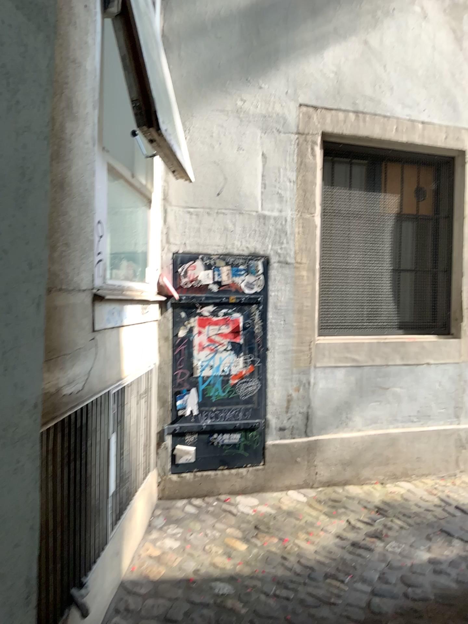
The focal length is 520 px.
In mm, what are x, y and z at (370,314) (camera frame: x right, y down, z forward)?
(913, 29, 3508)

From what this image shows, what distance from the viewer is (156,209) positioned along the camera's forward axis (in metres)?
2.87

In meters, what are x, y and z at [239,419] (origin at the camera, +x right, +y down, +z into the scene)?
(0.02, 0.65, 3.09)

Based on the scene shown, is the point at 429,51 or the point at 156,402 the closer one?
the point at 156,402

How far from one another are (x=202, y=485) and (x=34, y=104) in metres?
2.35

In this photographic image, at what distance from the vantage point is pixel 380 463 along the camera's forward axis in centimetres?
341

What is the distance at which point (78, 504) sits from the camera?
1.68m

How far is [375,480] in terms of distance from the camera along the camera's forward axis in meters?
3.37

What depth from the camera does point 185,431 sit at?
2982mm

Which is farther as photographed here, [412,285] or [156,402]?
[412,285]

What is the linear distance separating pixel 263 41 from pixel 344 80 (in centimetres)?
56

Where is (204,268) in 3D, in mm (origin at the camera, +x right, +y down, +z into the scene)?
(-174, -242, 3000)

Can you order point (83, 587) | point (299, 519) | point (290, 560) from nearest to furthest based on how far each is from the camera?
1. point (83, 587)
2. point (290, 560)
3. point (299, 519)

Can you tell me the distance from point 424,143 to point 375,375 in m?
1.56

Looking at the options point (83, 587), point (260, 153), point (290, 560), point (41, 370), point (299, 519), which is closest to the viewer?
point (41, 370)

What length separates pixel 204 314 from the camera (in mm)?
3002

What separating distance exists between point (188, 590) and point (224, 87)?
102 inches

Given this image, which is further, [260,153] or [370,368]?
[370,368]

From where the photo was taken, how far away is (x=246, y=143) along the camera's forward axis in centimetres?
305

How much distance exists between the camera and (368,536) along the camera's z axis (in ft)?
8.75

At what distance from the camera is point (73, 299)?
1.64 m

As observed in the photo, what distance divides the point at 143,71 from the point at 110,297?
2.78ft

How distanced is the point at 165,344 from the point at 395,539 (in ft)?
5.20
